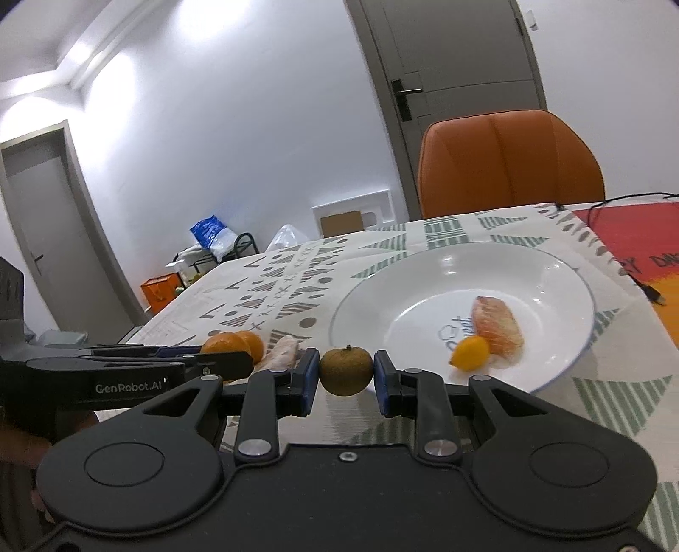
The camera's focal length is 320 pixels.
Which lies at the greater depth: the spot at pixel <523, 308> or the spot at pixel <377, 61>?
the spot at pixel <377, 61>
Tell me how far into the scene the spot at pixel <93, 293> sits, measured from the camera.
2.02 metres
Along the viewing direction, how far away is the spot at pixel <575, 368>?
0.17 metres
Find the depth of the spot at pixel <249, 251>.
2.00 metres
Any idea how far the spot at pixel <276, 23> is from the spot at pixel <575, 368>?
1.96 metres
